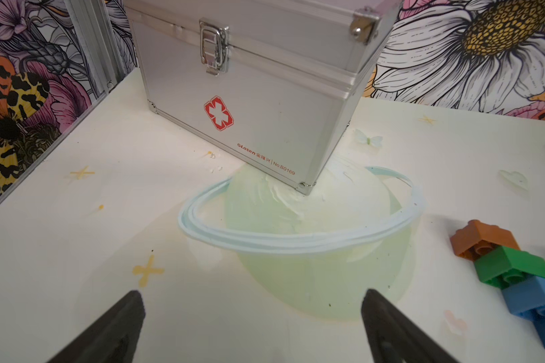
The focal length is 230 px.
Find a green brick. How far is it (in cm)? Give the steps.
Location: (506, 265)
Edge pixels: (511, 248), (517, 283)
Size in pixels = sqrt((517 - 511)**2 + (283 - 248)**2) = 36 px
True size ~ 2.9 cm
Depth = focal length * true size / size in pixels = 230 * 2.9 / 36 = 18.5 cm
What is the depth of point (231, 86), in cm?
21.8
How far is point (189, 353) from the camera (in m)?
0.151
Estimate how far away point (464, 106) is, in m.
0.434
